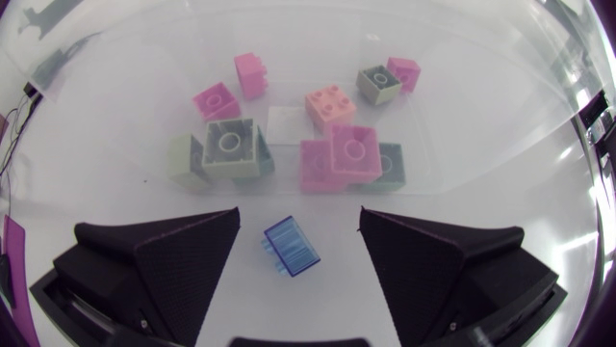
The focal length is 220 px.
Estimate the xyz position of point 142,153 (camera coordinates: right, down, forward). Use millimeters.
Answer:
(-153, -3, 175)

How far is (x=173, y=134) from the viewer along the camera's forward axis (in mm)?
185

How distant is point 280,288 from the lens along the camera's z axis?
0.128m

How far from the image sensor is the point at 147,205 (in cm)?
15.2

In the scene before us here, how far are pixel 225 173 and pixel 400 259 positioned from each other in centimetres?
10.6

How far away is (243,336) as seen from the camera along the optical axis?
10.9 cm

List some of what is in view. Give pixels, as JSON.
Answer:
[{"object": "blue brick", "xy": [292, 247]}]

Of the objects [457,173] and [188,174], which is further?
[457,173]

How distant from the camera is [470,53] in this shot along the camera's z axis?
0.920 feet

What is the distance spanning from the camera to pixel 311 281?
13.0 cm

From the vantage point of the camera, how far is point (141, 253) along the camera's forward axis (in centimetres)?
4.1

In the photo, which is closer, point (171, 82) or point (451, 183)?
point (451, 183)

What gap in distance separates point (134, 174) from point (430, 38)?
46.0 centimetres

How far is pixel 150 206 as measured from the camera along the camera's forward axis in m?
0.151

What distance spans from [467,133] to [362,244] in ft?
0.573

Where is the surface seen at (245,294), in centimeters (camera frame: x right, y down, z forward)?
(-3.6, 9.4, 12.5)

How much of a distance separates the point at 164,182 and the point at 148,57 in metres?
0.232

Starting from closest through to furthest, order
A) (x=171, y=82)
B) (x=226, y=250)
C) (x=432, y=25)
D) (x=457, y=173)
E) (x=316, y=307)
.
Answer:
(x=226, y=250), (x=316, y=307), (x=457, y=173), (x=171, y=82), (x=432, y=25)
